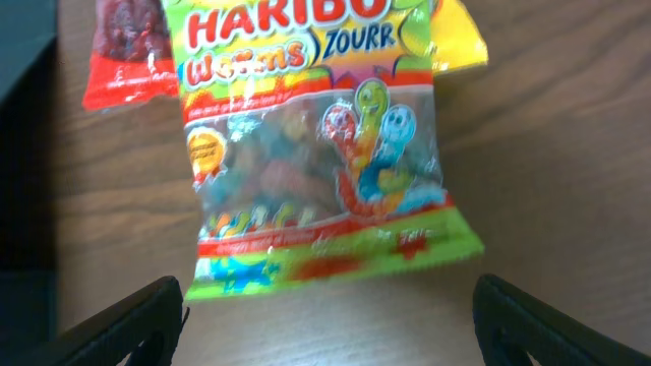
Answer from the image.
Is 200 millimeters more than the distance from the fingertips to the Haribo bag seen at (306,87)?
yes
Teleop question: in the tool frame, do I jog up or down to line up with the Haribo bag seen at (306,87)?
up
